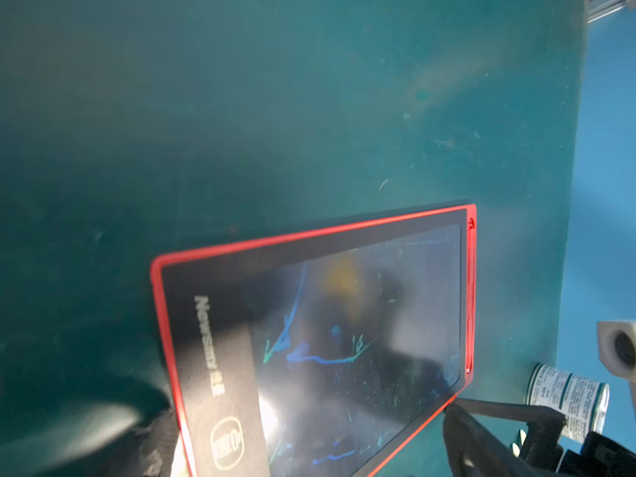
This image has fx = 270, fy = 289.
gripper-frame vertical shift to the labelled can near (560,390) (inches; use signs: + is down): 7.2
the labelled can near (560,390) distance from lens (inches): 12.3
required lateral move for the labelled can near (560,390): right
